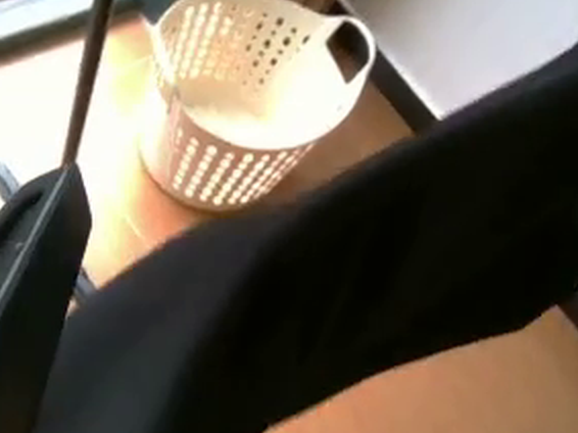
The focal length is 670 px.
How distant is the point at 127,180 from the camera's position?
1381mm

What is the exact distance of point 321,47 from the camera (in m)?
1.350

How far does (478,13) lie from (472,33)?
55mm

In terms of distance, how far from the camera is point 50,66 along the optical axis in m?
1.436

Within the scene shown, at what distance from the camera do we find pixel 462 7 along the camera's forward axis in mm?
1651

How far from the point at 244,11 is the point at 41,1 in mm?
462

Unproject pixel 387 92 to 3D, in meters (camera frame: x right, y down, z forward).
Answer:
(0.284, -0.361, 1.925)

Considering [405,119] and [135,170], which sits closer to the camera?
[135,170]

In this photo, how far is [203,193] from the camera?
4.380ft

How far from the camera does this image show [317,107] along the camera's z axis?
4.563ft

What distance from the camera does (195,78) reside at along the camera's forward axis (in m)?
1.470

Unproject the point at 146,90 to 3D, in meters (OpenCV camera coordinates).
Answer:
(-0.327, -0.286, 1.503)

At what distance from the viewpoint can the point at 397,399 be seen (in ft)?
4.527

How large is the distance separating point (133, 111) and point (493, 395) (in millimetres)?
1020

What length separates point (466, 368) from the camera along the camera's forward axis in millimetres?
1482

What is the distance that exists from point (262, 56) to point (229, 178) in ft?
1.070

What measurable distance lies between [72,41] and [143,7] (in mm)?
197

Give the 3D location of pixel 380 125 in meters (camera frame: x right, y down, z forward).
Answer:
(0.252, -0.252, 1.829)

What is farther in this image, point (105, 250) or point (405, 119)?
point (405, 119)

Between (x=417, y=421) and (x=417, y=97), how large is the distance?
0.901 metres
